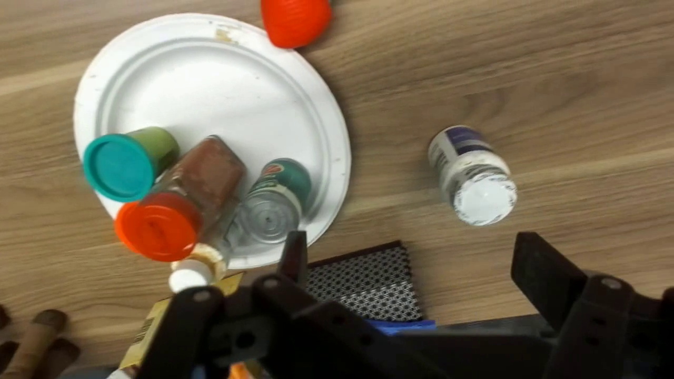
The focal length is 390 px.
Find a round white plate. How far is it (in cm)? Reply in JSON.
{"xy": [190, 75], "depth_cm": 29.7}
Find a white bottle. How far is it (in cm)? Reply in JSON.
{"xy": [478, 188], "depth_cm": 24.7}
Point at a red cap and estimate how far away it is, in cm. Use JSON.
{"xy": [158, 222], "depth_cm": 23.9}
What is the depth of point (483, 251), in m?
0.373
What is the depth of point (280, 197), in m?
0.276
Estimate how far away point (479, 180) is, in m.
0.245
